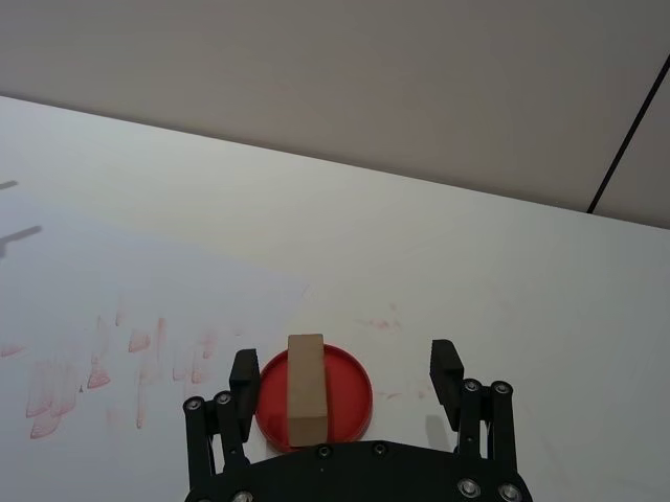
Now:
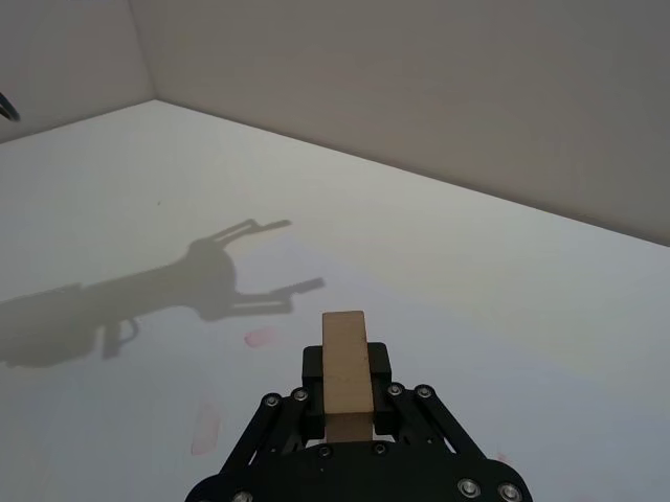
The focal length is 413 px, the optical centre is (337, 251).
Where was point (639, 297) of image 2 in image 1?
[303, 187]
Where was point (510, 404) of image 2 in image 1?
[190, 275]
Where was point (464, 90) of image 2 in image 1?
[166, 38]
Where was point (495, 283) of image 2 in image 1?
[197, 195]
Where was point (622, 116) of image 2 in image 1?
[278, 51]
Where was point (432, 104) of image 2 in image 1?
[146, 52]
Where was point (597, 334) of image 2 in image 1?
[266, 217]
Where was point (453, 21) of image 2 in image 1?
out of view
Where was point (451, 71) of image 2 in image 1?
[151, 21]
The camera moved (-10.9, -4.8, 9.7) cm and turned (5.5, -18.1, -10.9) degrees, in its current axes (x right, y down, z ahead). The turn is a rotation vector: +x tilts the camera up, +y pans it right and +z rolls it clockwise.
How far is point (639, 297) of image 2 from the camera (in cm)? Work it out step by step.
Match in image 1: (303, 187)
Lens distortion: small
Corrected for the turn = (303, 187) rotated by (-5.5, 18.1, 10.9) degrees = (444, 233)
Shift in x = 444 - 639 = -195 px
Pixels from centre = 444 - 337 = 107 px
Depth = (focal length * move right - pixels from centre * move ahead) / shift = (413 * (-10.9) - 107 * 9.7) / (-195) = (-4501.7 - 1037.9) / (-195) = -5539.6 / (-195) = 28.4 cm
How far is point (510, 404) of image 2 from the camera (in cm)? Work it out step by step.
Match in image 1: (190, 275)
Lens distortion: small
Corrected for the turn = (190, 275) rotated by (-5.5, 18.1, 10.9) degrees = (320, 298)
Shift in x = 320 - 510 = -190 px
Pixels from centre = 320 - 337 = -17 px
Depth = (focal length * move right - pixels from centre * move ahead) / shift = (413 * (-10.9) - (-17) * 9.7) / (-190) = (-4501.7 - (-164.9)) / (-190) = -4336.8 / (-190) = 22.8 cm
